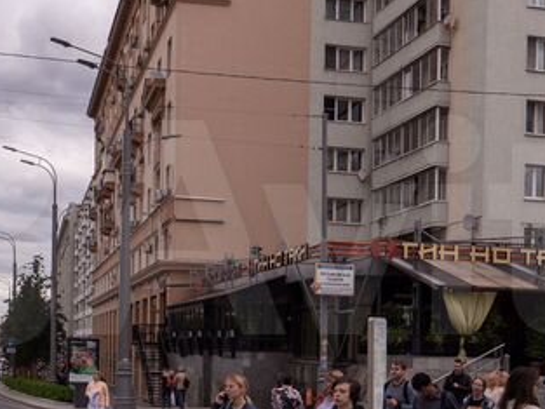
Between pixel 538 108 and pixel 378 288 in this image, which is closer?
pixel 378 288

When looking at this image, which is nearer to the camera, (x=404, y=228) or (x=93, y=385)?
(x=93, y=385)

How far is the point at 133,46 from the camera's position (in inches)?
2577

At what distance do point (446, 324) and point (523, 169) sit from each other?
35.0 ft

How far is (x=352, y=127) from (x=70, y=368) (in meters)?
17.5

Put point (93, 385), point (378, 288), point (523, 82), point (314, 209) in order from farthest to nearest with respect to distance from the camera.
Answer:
point (314, 209)
point (523, 82)
point (378, 288)
point (93, 385)

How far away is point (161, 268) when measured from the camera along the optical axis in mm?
50490

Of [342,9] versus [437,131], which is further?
[342,9]

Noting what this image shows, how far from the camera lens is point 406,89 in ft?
155

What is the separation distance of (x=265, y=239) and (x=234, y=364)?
1071 centimetres

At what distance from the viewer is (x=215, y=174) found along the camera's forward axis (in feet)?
158

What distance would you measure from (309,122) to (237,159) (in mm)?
4060

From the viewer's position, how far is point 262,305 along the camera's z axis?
131 feet

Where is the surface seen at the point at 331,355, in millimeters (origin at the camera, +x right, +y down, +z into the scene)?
(2012, 5147, 35995)

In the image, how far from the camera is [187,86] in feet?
161

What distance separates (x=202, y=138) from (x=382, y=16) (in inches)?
411

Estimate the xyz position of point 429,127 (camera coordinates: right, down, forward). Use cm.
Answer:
(655, -319, 4460)

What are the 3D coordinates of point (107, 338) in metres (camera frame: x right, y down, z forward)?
(-11.68, 9.47, 74.91)

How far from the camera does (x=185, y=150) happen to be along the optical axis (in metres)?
48.2

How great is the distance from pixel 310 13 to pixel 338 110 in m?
4.83

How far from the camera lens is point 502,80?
42.0 m

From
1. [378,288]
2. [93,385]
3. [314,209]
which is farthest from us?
[314,209]

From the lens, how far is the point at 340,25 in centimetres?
5158
